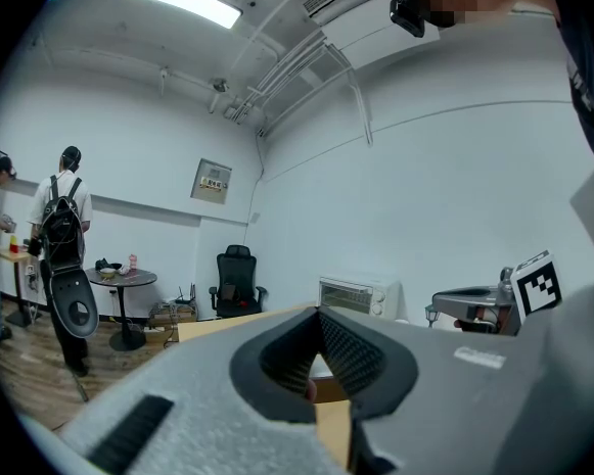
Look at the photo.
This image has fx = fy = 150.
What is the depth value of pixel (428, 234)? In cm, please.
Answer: around 71.1 cm
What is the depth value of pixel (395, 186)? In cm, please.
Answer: around 89.2 cm
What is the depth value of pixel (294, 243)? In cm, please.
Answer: around 157.9 cm
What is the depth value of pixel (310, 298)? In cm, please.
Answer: around 133.8 cm
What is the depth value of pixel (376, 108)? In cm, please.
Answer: around 101.9 cm
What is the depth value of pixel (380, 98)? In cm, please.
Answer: around 98.8 cm
